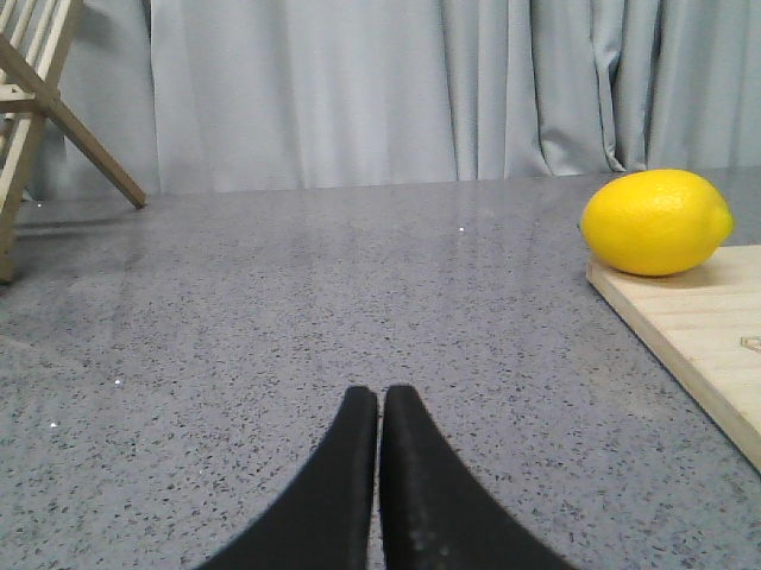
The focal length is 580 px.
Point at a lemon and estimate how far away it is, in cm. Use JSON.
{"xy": [654, 222], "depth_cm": 34.3}
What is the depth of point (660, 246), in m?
0.345
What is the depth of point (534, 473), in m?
0.243
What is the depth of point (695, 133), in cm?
73.9
